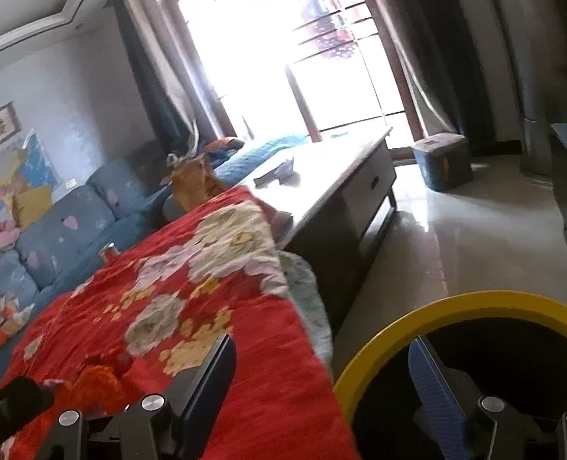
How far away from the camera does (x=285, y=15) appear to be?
2020mm

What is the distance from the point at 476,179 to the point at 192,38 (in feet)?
8.41

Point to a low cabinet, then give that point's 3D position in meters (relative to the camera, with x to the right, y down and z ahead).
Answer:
(351, 182), at (0.237, -0.172, 1.088)

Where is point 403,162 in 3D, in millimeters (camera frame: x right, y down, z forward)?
(829, -493, 2064)

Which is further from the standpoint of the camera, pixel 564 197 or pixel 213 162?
pixel 213 162

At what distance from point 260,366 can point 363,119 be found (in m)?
2.29

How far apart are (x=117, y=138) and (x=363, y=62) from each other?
8.438 ft

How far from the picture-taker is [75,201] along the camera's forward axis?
2.36 m

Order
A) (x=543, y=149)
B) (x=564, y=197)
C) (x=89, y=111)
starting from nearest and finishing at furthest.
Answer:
(x=564, y=197) → (x=543, y=149) → (x=89, y=111)

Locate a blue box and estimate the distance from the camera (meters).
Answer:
(445, 159), 1.415 meters

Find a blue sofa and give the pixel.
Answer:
[46, 243]

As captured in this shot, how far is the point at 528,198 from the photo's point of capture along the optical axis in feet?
3.64

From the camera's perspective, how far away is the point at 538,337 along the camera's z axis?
0.21 m

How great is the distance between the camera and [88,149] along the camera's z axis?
272.9cm

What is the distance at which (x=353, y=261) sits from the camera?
1.08 meters

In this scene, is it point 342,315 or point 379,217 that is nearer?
point 342,315

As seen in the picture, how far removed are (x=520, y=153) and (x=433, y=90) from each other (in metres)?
0.68

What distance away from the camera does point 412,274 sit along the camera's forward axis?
1.08m

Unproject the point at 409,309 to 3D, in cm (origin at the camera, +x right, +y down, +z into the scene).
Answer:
(41.3, 25.9, 94.5)

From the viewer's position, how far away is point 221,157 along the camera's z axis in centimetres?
236.0
